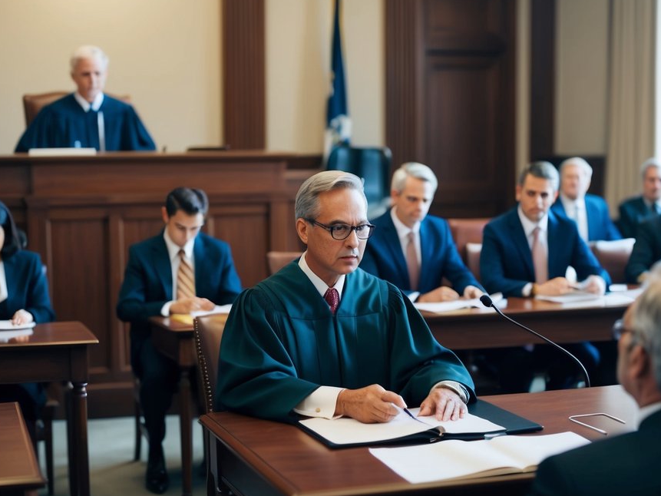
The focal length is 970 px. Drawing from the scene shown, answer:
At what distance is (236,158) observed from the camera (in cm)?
584

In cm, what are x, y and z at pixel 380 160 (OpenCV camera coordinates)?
(42, -73, 810)

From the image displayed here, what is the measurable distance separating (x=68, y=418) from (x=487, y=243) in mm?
2328

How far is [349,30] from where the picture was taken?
8.72m

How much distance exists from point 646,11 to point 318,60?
280cm

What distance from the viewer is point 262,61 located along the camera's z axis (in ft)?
27.5

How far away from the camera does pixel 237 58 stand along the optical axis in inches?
328

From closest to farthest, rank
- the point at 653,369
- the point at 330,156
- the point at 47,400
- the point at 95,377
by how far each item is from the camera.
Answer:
the point at 653,369 → the point at 47,400 → the point at 95,377 → the point at 330,156

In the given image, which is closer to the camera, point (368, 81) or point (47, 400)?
point (47, 400)

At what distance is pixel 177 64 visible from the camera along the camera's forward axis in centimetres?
822

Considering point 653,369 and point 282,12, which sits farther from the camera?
point 282,12

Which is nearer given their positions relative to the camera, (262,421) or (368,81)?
(262,421)

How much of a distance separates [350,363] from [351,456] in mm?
594

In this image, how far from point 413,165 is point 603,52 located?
14.9 feet

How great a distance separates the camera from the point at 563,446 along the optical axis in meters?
2.18

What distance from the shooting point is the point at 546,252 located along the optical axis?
535 centimetres

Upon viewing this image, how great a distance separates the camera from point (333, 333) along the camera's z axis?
2.66 metres

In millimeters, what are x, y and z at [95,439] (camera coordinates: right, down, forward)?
(-1275, 1039, 5250)

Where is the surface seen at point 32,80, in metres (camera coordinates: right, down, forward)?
(-2.44, -1.38, 7.85)

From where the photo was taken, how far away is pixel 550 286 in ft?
15.8

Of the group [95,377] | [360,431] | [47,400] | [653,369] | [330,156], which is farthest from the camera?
[330,156]

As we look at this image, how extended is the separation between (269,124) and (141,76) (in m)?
1.19

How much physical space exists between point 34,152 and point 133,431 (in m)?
1.72
